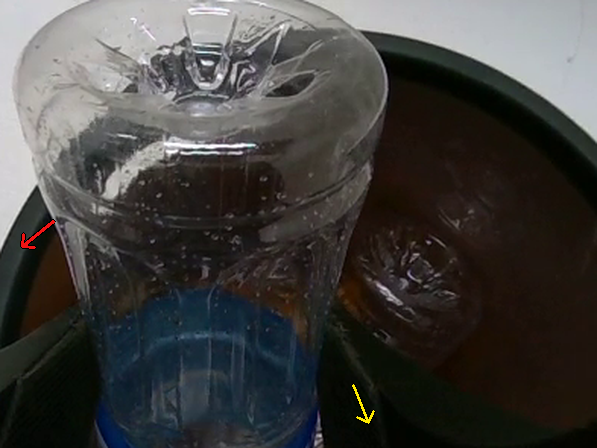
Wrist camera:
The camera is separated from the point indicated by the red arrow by 153 mm.
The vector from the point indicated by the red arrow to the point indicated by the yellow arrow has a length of 109 mm.
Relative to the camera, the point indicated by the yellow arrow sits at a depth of 88 mm.
